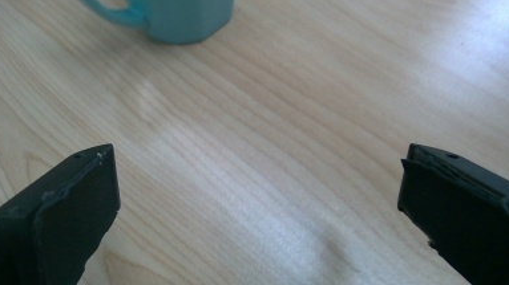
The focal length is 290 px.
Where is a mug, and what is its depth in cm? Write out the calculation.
Position in the image: (178, 8)
Opposite edges: (92, 10), (231, 10)
Size in the image = 231 − 92 = 139 px
True size ≈ 8.8 cm
Distance from the camera = focal length × true size / size in the image = 290 × 8.8 / 139 = 18.4 cm
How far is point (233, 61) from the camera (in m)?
0.187
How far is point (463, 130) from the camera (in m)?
0.157
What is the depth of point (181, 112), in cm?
16.7
